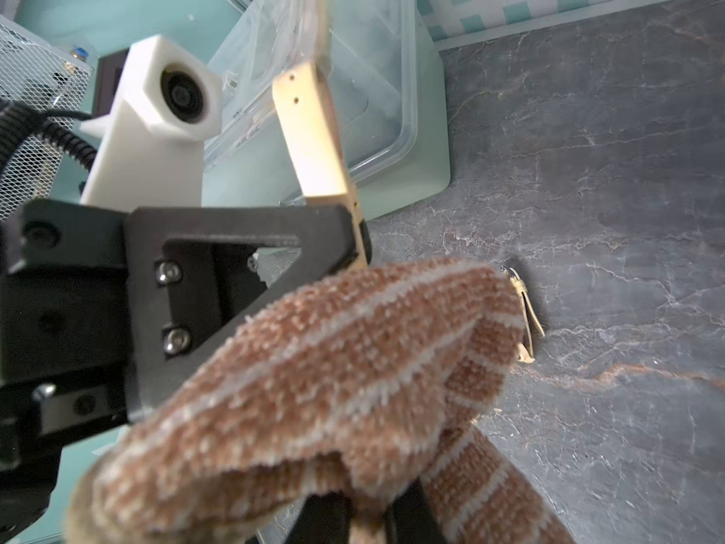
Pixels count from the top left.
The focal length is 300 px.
Input: How much distance lies between pixel 184,313 and pixel 658,89, point to point?
(A) 380 mm
(B) 233 mm
Output: (A) 380 mm
Input: Can you measure pixel 657,291 to pixel 278,221?
(A) 62 mm
(B) 613 mm
(C) 134 mm
(D) 286 mm
Output: (D) 286 mm
Input: Find the distance between pixel 561,516 and pixel 688,58.
(A) 359 mm
(B) 727 mm
(C) 177 mm
Output: (A) 359 mm
